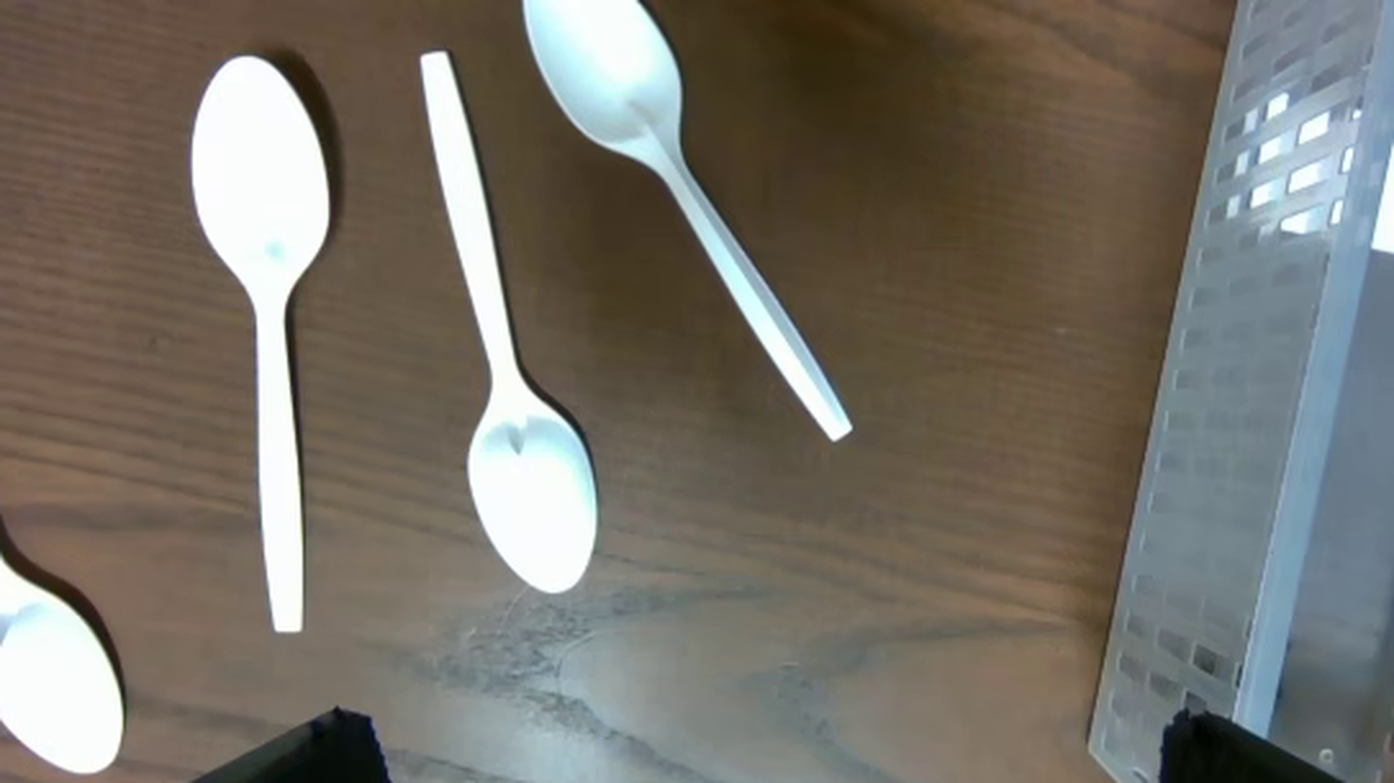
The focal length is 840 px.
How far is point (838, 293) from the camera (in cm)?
27.0
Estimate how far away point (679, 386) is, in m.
0.27
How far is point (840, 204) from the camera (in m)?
0.27
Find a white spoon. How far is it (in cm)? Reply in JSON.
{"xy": [527, 458], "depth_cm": 26.0}
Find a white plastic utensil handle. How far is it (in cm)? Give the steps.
Position in the image: (275, 396)
Edges: (270, 294), (287, 632)
Span in the image = √((287 - 270)² + (632 - 294)²) = 338 px
Actual span ≈ 10.4 cm
Distance from the camera = focal length · actual span / span in the image = 840 · 10.4 / 338 = 25.8 cm
